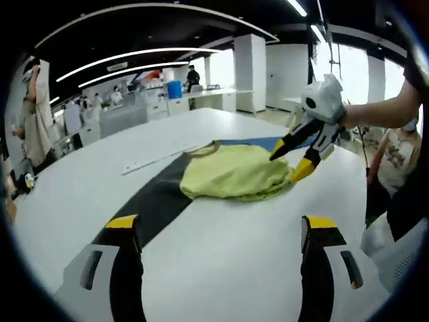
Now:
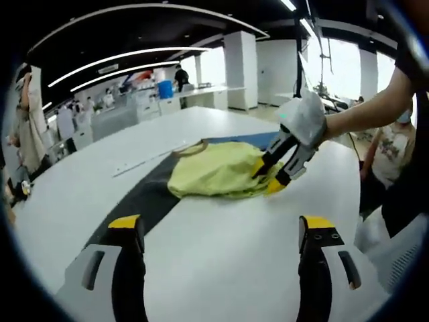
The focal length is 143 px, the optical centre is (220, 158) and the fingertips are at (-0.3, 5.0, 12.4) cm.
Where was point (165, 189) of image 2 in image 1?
[177, 190]
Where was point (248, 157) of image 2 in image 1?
[260, 160]
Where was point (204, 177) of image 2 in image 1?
[217, 179]
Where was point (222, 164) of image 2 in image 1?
[235, 167]
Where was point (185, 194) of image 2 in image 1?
[198, 196]
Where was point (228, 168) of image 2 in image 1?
[241, 171]
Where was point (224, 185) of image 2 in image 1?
[238, 188]
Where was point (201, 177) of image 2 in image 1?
[214, 179]
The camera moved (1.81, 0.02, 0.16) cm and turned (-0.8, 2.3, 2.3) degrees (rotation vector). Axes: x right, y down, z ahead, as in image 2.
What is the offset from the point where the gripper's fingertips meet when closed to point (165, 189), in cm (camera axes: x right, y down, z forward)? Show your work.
In image 1: (177, 190)
Lens distortion: small
Corrected for the turn = (177, 190) rotated by (0.8, -2.3, -2.3) degrees = (172, 190)
Shift in x = 172 - 165 = 7 px, too small to triangulate
Estimated depth ≈ 30.6 cm
Right of the camera ≈ -12.5 cm
Down from the camera ≈ 7.2 cm
From the fingertips = (right, down, depth) - fingertips = (-12.5, 7.2, 30.6) - (-0.3, 5.0, 12.4) = (-12.2, 2.2, 18.2) cm
Would closing now pinch that exact spot? no
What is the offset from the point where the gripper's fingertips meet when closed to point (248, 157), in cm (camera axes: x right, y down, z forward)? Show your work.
In image 1: (260, 160)
Lens distortion: small
Corrected for the turn = (260, 160) rotated by (0.8, -2.3, -2.3) degrees = (254, 157)
Shift in x = 254 - 248 = 6 px, too small to triangulate
Estimated depth ≈ 30.8 cm
Right of the camera ≈ 6.2 cm
Down from the camera ≈ -0.2 cm
From the fingertips = (right, down, depth) - fingertips = (6.2, -0.2, 30.8) - (-0.3, 5.0, 12.4) = (6.5, -5.2, 18.4) cm
Would closing now pinch that exact spot? no
